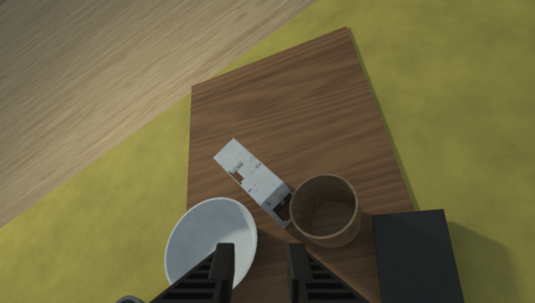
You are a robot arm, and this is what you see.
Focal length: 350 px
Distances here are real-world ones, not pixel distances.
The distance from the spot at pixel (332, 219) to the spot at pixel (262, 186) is 8.5 centimetres.
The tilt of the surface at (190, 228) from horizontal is 62°.
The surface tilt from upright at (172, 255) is 27°.
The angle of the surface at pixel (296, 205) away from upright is 2°.
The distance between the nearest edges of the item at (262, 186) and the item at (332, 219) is 0.7 centimetres.
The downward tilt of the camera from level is 51°.
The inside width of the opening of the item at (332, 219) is 6.1 centimetres.
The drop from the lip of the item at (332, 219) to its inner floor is 4.9 centimetres.
